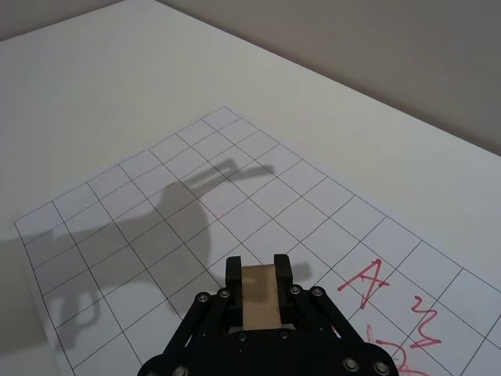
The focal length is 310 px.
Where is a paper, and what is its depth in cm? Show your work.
Position in the image: (124, 248)
Opposite edges: (23, 240), (425, 241)
Size in the image = √((425 - 23)² + (241 - 240)²) = 402 px
Actual size ≈ 29.3 cm
Depth = focal length × actual size / size in the image = 310 × 29.3 / 402 = 22.6 cm
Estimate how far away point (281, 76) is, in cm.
32.5
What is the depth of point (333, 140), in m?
0.259
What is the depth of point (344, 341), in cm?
10.7
